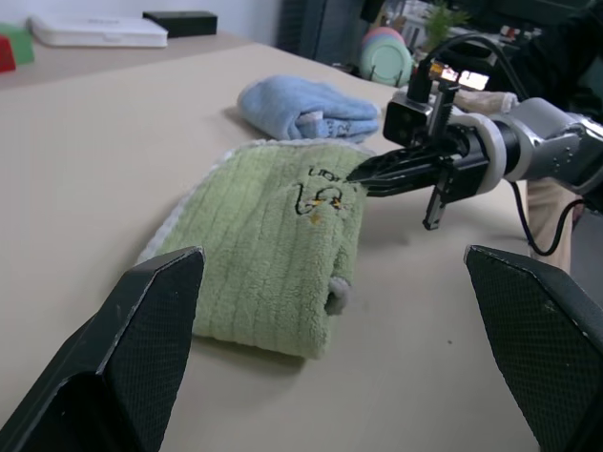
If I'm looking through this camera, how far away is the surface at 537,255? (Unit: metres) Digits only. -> 0.364
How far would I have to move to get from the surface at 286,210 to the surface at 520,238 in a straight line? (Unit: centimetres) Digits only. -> 26.9
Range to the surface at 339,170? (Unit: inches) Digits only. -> 10.4
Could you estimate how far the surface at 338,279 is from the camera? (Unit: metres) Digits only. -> 0.205
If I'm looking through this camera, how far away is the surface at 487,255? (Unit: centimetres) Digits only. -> 9.0
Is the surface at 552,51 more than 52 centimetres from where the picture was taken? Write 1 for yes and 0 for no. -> 1
